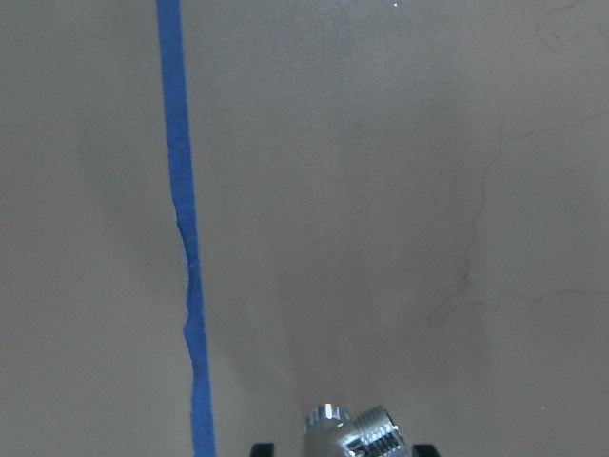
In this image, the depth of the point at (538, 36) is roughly 18.5 centimetres.
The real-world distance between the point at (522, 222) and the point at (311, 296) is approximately 9.7 centimetres.
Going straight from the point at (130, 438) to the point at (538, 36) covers 25.0 centimetres.
